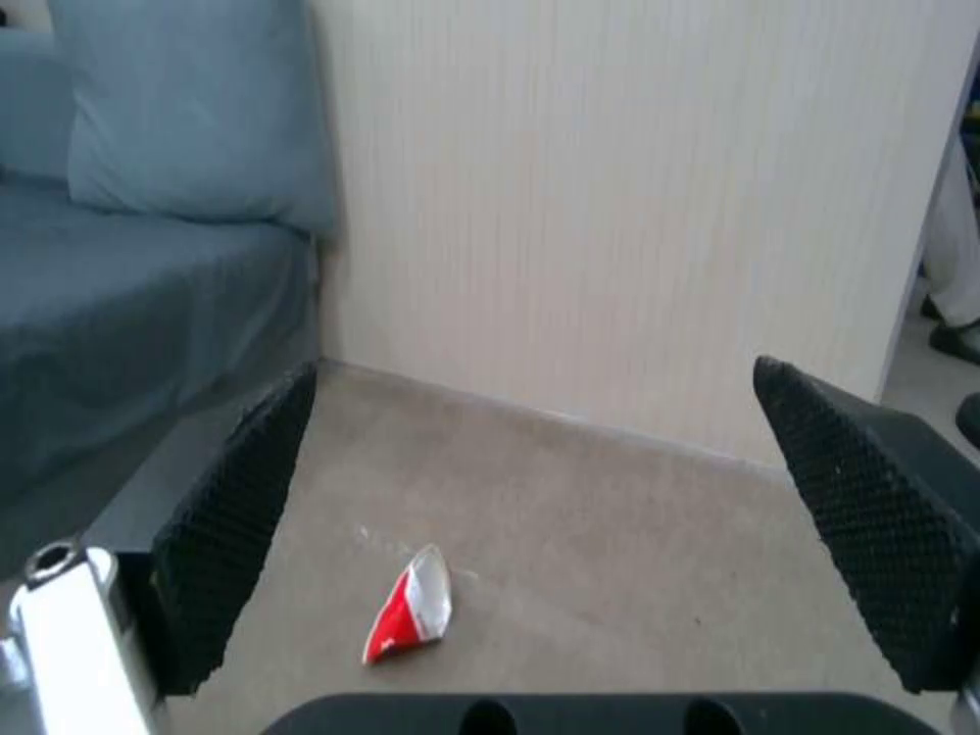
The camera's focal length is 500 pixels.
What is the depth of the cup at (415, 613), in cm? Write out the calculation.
Real size ≈ 8.5 cm
Edge pixels: (387, 598), (445, 629)
Size in pixels = √((445 − 387)² + (629 − 598)²) = 66 px
Distance from the camera = focal length × real size / size in pixels = 500 × 8.5 / 66 = 64.4 cm
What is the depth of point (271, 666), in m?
0.63
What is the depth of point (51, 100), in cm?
120.7
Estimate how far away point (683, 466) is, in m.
1.03
